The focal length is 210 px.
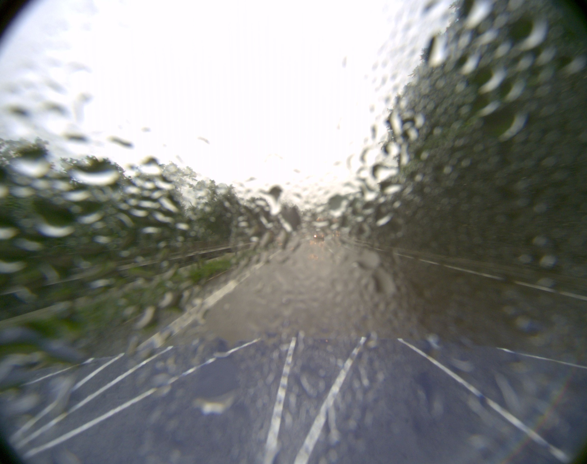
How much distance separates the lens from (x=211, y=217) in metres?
31.9

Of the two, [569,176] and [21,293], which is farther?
[21,293]

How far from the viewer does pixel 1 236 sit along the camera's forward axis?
8909 mm

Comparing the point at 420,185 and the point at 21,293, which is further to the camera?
the point at 420,185

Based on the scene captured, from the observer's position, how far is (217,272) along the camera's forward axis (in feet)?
24.7

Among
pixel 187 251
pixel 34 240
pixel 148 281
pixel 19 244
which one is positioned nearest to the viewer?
pixel 148 281

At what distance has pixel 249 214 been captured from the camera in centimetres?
5543

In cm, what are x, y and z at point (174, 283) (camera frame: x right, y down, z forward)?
(-351, 143, 604)

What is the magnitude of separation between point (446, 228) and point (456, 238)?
3.75 feet

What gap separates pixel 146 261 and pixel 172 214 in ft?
45.2

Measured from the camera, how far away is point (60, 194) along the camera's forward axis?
51.3ft

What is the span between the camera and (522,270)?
22.9 feet

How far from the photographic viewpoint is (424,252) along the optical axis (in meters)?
12.8

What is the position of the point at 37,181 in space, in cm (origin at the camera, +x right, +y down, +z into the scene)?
(-1690, -347, 1354)

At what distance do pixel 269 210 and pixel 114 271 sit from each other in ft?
196

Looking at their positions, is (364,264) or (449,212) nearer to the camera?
(364,264)

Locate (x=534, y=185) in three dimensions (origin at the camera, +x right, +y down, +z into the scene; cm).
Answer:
(850, -174, 732)

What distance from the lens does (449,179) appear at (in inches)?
480

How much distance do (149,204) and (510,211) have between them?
26.6 m

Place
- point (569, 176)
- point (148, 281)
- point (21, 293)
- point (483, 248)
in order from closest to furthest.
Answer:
point (148, 281), point (569, 176), point (21, 293), point (483, 248)

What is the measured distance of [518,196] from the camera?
774 cm

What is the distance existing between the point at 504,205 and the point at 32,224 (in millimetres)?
20913

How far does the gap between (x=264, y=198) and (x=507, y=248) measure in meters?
68.1
